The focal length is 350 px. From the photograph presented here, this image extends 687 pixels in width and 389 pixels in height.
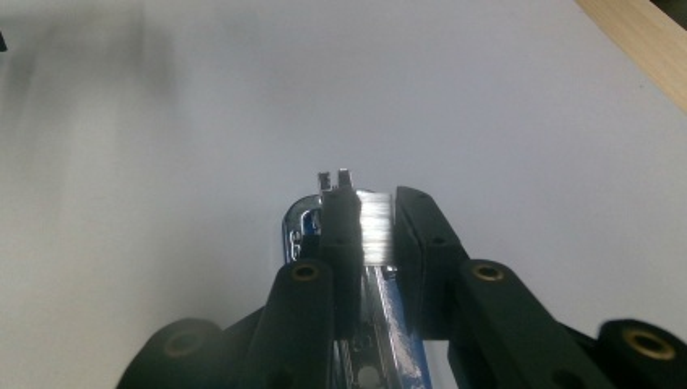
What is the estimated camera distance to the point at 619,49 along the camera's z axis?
260 mm

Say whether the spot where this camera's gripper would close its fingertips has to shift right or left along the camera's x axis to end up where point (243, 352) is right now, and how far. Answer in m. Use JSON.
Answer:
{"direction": "left", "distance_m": 0.026}

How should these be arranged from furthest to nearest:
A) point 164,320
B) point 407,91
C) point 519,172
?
point 407,91 > point 519,172 > point 164,320

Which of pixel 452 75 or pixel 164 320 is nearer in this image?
pixel 164 320

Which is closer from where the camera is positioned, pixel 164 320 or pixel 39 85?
pixel 164 320

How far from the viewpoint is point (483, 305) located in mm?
60

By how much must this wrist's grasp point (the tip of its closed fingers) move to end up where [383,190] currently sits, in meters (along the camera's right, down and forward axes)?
(0.014, -0.009, 0.087)

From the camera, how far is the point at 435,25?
280 millimetres

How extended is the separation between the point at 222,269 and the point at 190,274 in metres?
0.016

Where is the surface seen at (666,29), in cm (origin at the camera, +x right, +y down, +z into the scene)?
(27.6, -14.0, 29.9)

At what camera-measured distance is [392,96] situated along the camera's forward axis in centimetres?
23.9

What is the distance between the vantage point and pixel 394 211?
100mm

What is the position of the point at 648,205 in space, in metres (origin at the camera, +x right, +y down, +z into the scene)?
(0.166, 0.006, 0.190)

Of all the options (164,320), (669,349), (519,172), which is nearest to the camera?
(669,349)

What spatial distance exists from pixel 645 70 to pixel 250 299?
328 mm

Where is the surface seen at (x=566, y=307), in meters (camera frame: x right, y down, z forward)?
(0.104, 0.053, 0.163)

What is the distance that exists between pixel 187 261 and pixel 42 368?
0.072m

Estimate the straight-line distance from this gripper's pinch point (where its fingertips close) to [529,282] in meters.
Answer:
0.105

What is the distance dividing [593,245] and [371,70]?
174mm

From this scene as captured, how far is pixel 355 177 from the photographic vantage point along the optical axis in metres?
0.204

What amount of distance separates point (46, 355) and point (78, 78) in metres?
0.195

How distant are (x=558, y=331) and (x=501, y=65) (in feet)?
0.798

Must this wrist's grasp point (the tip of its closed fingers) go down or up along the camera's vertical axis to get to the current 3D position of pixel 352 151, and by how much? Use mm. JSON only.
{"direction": "up", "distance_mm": 32}

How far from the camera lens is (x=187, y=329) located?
0.061 meters

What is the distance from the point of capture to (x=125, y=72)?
10.16 inches

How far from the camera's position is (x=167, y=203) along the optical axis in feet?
0.649
